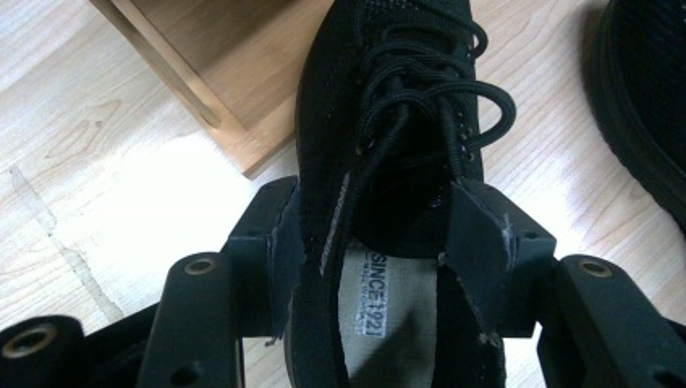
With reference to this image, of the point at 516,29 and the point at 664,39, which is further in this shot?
the point at 516,29

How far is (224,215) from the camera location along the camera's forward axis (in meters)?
0.226

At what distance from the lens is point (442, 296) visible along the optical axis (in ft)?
0.544

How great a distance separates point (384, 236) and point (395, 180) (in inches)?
1.01

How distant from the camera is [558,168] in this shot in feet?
0.736

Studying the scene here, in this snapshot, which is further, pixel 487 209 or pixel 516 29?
pixel 516 29

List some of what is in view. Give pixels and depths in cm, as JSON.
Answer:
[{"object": "shoe", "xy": [389, 97], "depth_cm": 9.8}]

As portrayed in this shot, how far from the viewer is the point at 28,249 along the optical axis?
0.742ft

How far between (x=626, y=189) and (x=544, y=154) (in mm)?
54

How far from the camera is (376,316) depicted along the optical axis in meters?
0.173

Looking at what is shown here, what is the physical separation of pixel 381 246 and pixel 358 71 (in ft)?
0.253

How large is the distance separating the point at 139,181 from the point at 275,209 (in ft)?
0.622

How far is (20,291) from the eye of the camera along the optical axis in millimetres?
221

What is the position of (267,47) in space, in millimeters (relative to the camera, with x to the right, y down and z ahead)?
(-53, -103, 245)

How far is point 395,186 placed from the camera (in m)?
0.148

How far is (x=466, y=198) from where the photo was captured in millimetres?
93

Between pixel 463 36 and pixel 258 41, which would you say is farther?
pixel 258 41

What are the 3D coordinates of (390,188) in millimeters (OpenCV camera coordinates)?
(20, -3, 149)
